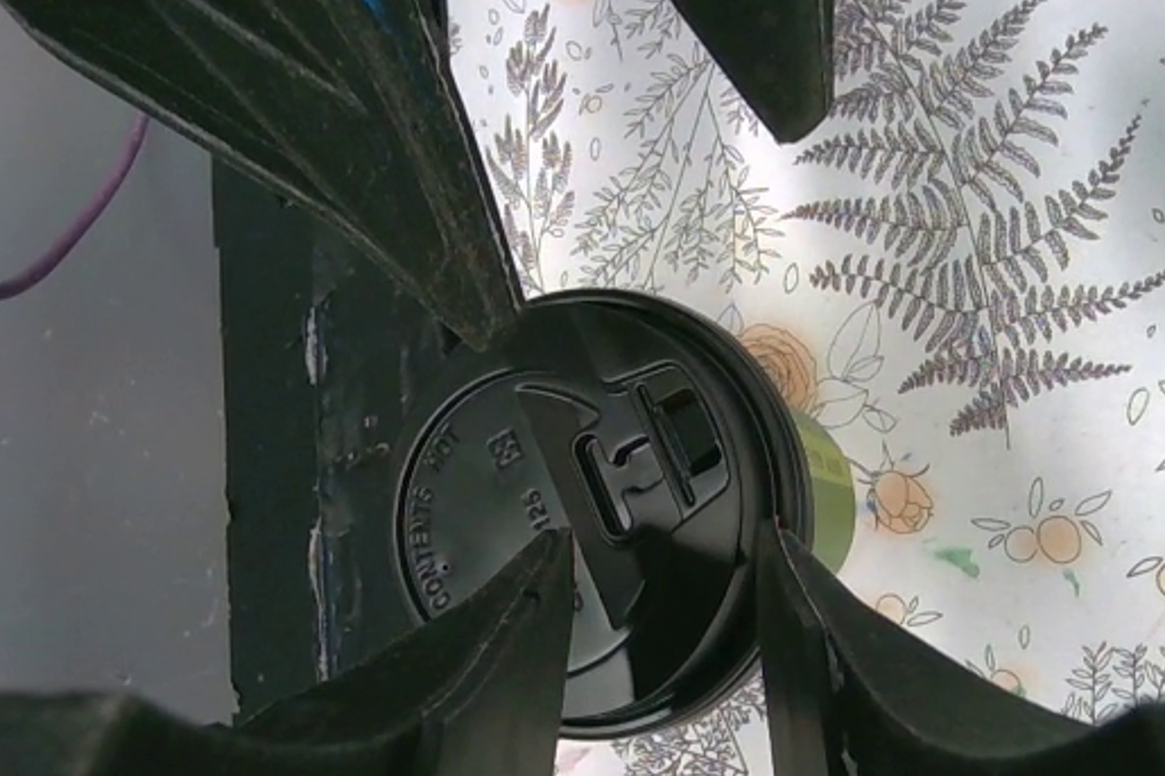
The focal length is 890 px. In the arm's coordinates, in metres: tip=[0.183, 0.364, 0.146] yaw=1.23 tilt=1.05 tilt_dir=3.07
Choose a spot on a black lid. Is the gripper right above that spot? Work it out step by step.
Black lid: at (618, 424)
Spot straight below the gripper: (684, 549)
Error right in the image ≈ -0.013 m
Error up in the image ≈ 0.022 m
Image right, in the arm's axes = (cos(yaw), sin(yaw)) = (cos(1.23), sin(1.23)) = (0.334, 0.942)
Image up, in the arm's axes = (-sin(yaw), cos(yaw)) = (-0.942, 0.334)
Move = error right × image right + error up × image up = -0.013 × (0.334, 0.942) + 0.022 × (-0.942, 0.334) = (-0.025, -0.005) m
Target = tip + move = (0.183, 0.364) + (-0.025, -0.005) = (0.158, 0.359) m
Distance to move = √((-0.025)² + (-0.005)²) = 0.025 m
Lined up (within 0.02 m)? 0.025 ≥ 0.02, so no
